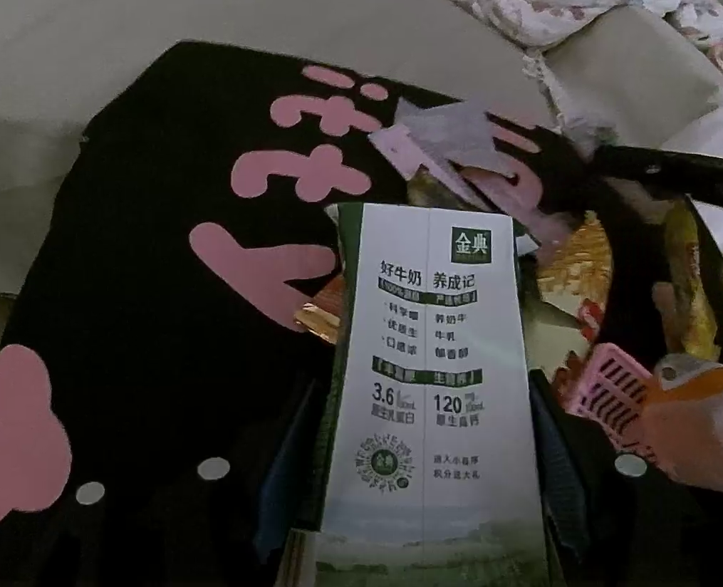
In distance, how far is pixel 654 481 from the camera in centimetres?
6.5

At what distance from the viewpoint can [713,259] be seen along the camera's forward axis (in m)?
0.33

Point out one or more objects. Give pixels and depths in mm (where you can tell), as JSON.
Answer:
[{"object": "pale wrapper", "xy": [443, 137], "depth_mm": 273}, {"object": "orange bag", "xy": [707, 429]}, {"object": "yellow snack bag", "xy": [686, 279]}]

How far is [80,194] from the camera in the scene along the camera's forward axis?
187 mm

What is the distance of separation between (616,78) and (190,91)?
1.872ft

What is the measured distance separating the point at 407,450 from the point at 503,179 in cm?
23.4

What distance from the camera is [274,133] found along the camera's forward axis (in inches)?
9.68

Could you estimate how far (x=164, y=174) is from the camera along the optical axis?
20.7 cm

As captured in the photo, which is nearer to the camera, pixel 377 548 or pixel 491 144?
pixel 377 548

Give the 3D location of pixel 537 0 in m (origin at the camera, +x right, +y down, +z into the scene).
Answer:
(0.272, -0.481, 0.554)

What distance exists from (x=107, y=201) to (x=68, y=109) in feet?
0.61

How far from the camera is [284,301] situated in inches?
7.35

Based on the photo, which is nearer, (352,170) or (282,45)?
(352,170)

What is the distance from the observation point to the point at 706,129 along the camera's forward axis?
348 mm

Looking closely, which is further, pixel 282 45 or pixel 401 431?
pixel 282 45

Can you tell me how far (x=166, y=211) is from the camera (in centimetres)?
19.5

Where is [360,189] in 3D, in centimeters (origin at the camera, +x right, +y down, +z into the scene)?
(-0.1, -5.8, 23.8)

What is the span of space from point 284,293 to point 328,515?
112 mm
